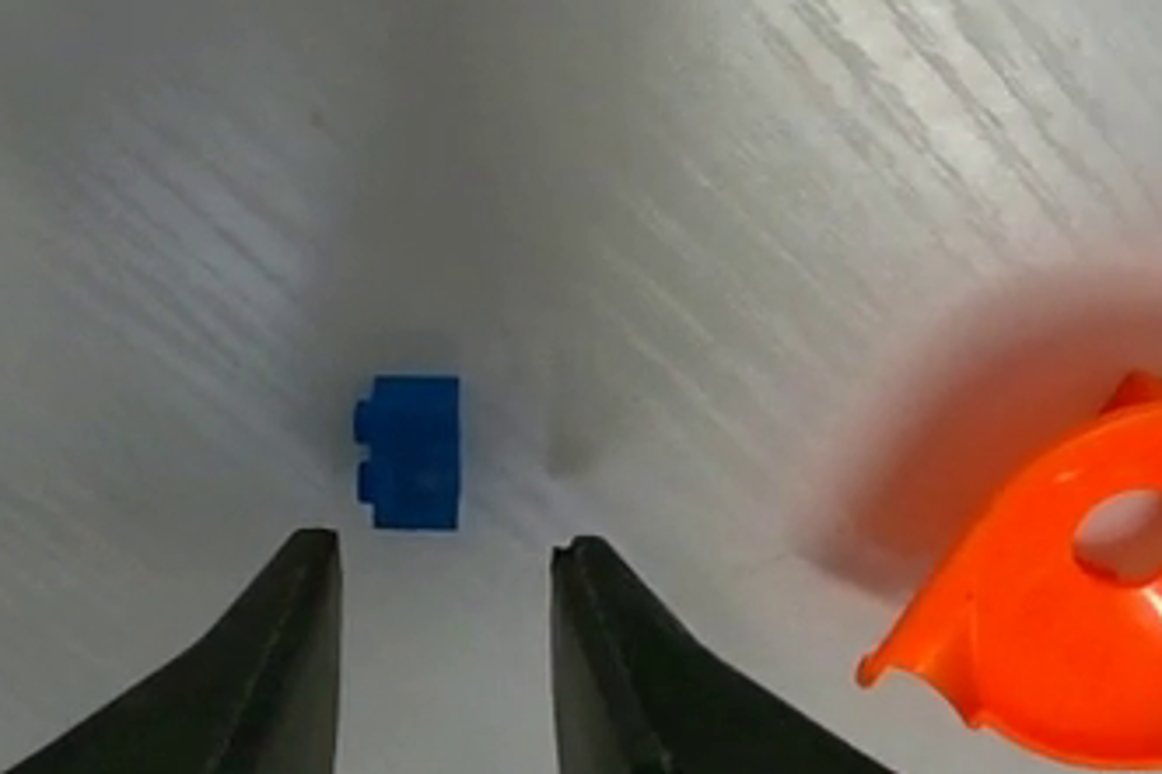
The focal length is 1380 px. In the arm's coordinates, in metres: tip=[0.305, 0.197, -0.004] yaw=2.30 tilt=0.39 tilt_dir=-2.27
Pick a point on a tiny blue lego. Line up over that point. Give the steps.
Tiny blue lego: pixel (411, 415)
Going straight down, the gripper lands at: (448, 515)
Offset right in the picture ≈ -0.004 m
Offset up in the picture ≈ 0.012 m
Picture right, in the arm's axes = (cos(yaw), sin(yaw)) = (cos(2.30), sin(2.30)) = (-0.666, 0.746)
Picture up, in the arm's axes = (-sin(yaw), cos(yaw)) = (-0.746, -0.666)
Move = offset right * picture right + offset up * picture up = -0.004 * (-0.666, 0.746) + 0.012 * (-0.746, -0.666) = (-0.006, -0.011) m
Goal = tip + move = (0.305, 0.197) + (-0.006, -0.011) = (0.299, 0.186) m
Distance to move = sqrt((-0.006)^2 + (-0.011)^2) = 0.013 m
Lined up before moving (within 0.02 m)? 0.013 < 0.02, so yes
